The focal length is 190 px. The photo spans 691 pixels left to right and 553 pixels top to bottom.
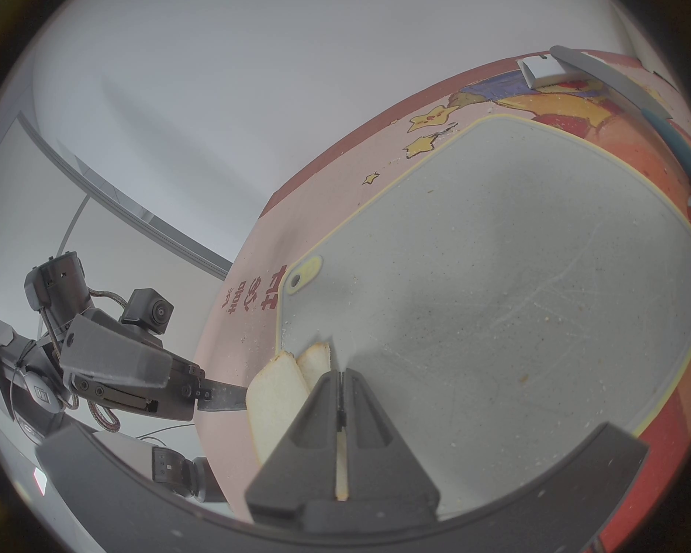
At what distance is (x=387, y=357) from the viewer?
84 mm

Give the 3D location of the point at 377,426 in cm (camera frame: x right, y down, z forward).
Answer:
(1.1, 5.1, 5.5)

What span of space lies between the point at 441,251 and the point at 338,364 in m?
0.081

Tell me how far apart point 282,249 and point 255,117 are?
0.377 m

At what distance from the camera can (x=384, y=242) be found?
0.122m

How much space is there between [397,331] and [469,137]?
0.157m

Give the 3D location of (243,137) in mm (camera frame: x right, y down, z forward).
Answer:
(-265, -364, 393)

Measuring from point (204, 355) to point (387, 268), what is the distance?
0.372m

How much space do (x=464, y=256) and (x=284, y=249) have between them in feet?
0.692

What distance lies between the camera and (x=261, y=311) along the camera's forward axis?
20.2cm

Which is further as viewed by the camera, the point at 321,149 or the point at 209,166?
the point at 209,166

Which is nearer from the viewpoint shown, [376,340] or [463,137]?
[376,340]

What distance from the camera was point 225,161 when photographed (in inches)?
18.45

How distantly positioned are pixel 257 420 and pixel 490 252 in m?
0.143

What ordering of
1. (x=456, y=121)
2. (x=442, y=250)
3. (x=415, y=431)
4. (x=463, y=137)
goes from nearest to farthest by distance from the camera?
(x=415, y=431) < (x=442, y=250) < (x=463, y=137) < (x=456, y=121)

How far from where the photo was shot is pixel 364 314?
0.105 meters

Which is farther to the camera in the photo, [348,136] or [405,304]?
[348,136]

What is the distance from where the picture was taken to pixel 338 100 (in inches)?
11.56

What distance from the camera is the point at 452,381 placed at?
0.061 m

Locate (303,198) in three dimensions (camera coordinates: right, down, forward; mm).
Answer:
(-70, -131, 304)

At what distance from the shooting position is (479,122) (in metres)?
0.114

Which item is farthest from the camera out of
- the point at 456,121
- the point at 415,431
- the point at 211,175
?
the point at 211,175

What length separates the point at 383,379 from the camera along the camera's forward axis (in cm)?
7.9
